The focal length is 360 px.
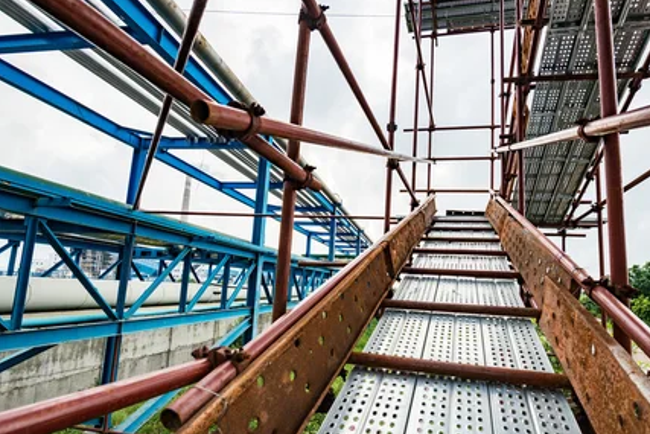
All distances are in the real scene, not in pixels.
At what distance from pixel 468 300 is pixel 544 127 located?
4919 mm

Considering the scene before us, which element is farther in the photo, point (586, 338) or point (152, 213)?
point (152, 213)

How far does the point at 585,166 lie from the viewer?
278 inches

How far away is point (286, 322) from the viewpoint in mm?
1454

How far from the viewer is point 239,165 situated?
10.1m

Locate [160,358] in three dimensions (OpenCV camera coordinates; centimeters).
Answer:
(-539, 482, 1265)

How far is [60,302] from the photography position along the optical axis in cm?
802

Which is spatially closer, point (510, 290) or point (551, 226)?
point (510, 290)

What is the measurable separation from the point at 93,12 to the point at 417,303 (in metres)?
2.23

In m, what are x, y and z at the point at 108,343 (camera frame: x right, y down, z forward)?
(-3.01, 1.83, 5.46)

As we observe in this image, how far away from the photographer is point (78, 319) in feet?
20.3

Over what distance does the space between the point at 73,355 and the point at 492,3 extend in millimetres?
13834

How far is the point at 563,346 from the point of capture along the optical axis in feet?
5.21

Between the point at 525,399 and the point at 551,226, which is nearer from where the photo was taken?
the point at 525,399

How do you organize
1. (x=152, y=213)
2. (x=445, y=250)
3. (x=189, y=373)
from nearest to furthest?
(x=189, y=373)
(x=445, y=250)
(x=152, y=213)

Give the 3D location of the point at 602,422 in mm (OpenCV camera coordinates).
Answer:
(1010, 750, 1147)

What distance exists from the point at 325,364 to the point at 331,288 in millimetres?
369

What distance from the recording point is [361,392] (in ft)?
5.58

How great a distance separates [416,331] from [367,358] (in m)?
0.50

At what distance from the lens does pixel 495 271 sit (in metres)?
2.90

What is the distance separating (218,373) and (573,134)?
7.03ft

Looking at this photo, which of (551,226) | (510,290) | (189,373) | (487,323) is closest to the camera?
(189,373)

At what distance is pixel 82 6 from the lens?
2.98 ft
